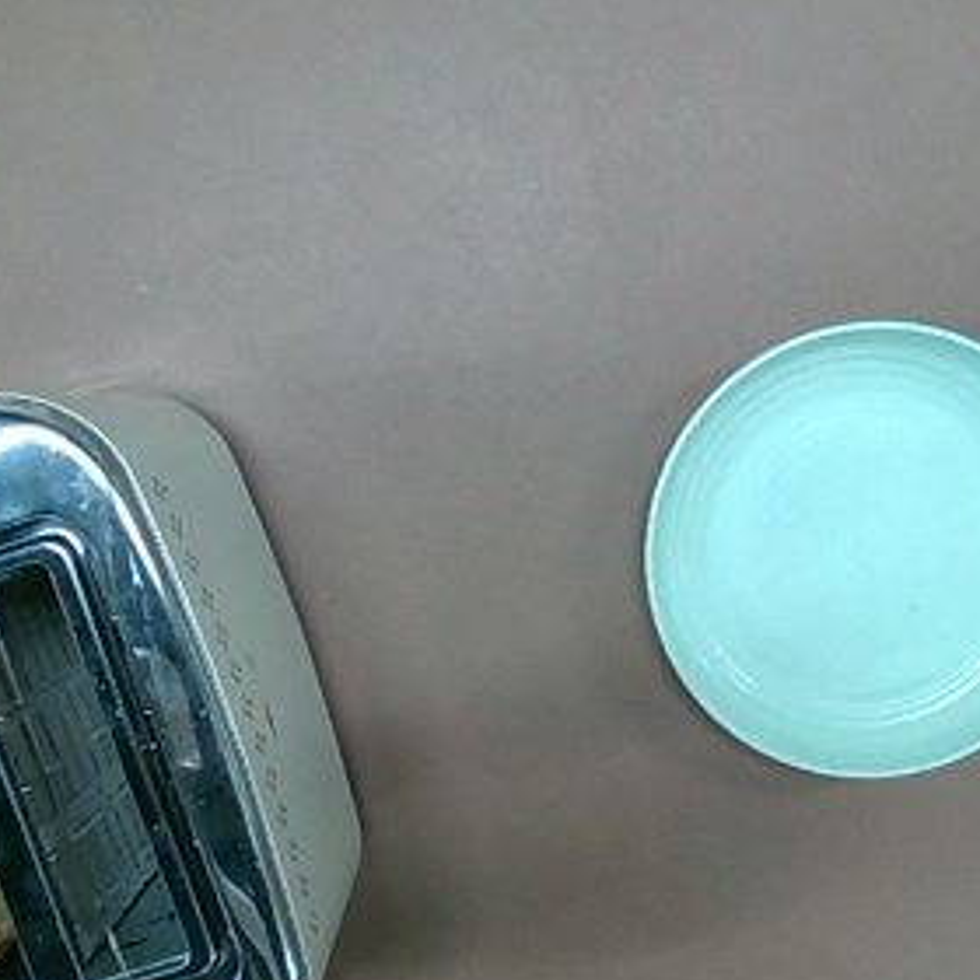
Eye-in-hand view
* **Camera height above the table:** 60.0 cm
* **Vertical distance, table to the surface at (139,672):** 18.0 cm
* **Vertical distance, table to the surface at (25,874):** 17.8 cm
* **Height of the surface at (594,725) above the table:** 0.0 cm
